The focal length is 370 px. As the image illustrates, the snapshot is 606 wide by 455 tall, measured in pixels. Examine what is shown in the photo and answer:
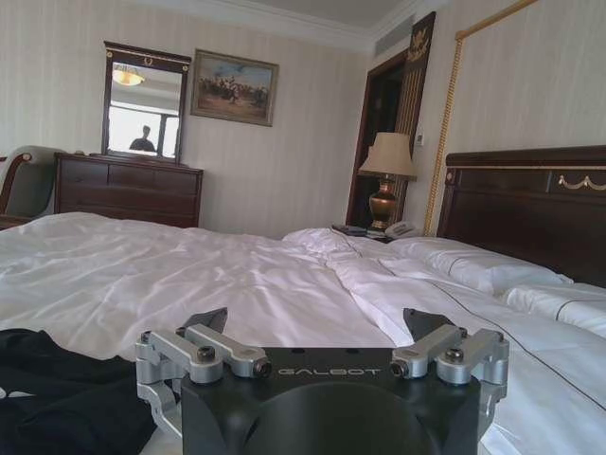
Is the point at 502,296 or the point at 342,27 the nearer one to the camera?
the point at 502,296

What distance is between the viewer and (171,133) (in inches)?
136.83

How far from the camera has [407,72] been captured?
2.966 metres

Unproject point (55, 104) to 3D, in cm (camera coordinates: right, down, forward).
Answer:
(-215.2, -111.2, 324.6)

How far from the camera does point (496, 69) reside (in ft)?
6.693

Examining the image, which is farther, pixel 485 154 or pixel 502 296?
pixel 485 154

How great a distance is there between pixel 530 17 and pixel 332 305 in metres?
1.898

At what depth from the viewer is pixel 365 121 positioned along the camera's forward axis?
3.786 m

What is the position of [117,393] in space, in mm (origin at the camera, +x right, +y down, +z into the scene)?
(-220, 199, 447)

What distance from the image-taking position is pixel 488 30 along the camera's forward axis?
2132 mm

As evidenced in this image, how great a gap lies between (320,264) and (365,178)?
8.653 feet

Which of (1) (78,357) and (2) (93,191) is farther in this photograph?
(2) (93,191)

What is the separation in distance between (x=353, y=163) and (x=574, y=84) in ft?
8.044

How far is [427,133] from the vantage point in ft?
8.670

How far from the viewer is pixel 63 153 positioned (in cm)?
292.4

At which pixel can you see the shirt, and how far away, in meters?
[57, 399], 0.420 meters

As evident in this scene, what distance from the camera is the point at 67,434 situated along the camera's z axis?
37.4cm

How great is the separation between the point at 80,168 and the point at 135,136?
2.090ft

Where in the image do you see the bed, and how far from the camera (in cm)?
(238, 275), 111.7 cm
